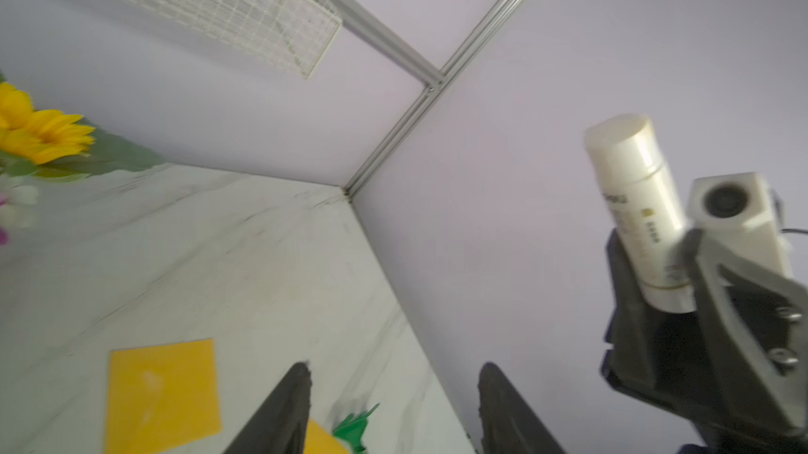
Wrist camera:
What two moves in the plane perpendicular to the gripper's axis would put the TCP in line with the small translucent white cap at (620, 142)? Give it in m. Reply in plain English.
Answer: 0.084 m to the right and 0.053 m up to line up with the small translucent white cap at (620, 142).
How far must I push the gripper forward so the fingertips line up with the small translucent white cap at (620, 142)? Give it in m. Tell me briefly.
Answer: Around 0.054 m to go.
